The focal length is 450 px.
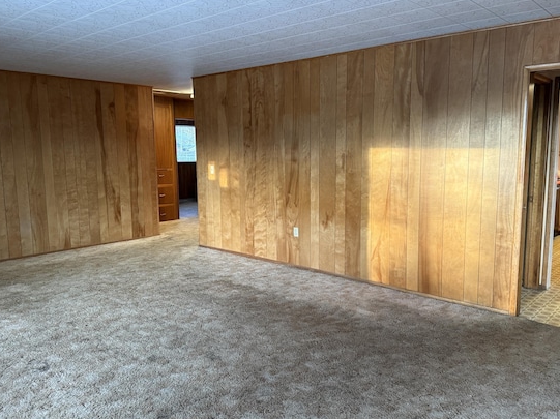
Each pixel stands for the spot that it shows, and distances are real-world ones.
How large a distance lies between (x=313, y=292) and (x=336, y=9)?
2.46 meters

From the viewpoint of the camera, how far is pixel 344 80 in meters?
4.44

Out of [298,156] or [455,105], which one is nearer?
[455,105]

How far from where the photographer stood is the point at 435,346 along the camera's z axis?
9.97ft

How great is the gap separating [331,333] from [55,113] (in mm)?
4761

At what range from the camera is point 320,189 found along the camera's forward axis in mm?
4835

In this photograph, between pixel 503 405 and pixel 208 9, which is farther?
pixel 208 9

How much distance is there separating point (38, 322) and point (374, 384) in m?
2.62

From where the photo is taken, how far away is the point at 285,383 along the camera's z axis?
260cm

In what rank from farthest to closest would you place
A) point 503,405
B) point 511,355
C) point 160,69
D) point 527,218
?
point 160,69
point 527,218
point 511,355
point 503,405

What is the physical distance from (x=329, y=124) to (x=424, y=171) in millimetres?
1154

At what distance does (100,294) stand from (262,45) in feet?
9.02

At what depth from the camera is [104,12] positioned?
3154 mm

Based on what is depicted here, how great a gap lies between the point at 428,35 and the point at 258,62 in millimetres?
1940

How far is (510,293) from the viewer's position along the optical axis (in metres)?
3.59

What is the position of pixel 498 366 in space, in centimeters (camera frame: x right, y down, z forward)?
(134, 97, 274)

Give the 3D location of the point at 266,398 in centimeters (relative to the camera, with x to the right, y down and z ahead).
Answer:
(-7, 102, 245)

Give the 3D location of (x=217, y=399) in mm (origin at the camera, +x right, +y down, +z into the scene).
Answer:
(-332, 1022, 2444)

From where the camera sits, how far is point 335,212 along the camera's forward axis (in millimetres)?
4721

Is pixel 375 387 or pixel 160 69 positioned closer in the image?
pixel 375 387

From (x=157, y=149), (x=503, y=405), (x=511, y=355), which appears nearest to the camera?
(x=503, y=405)

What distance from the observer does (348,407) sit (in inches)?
92.4

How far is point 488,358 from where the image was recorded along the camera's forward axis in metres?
2.85
